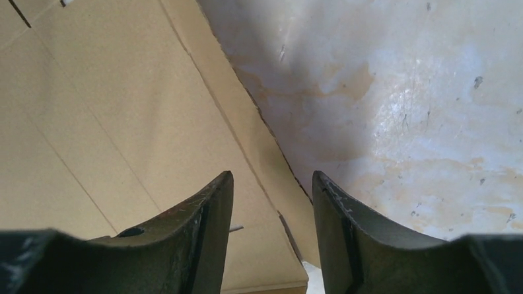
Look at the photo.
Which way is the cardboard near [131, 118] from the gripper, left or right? left
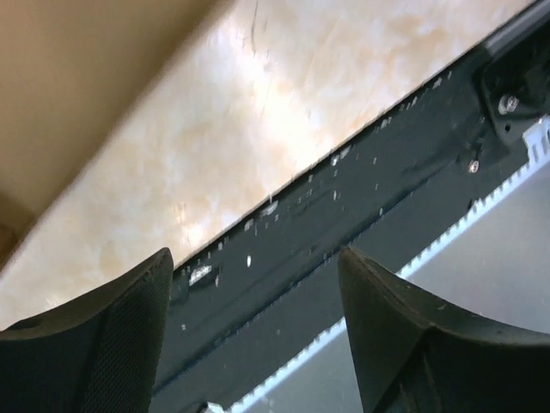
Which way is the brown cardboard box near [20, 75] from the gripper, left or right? left
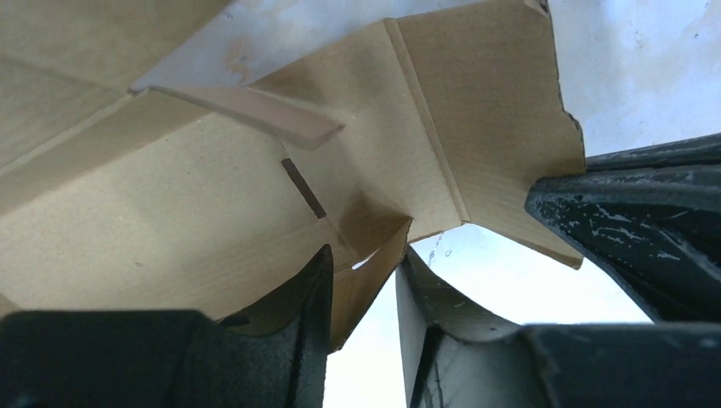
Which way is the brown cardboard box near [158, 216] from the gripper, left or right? left
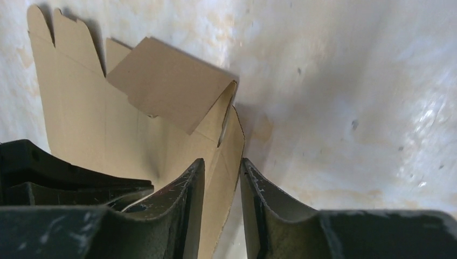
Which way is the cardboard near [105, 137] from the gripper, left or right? left
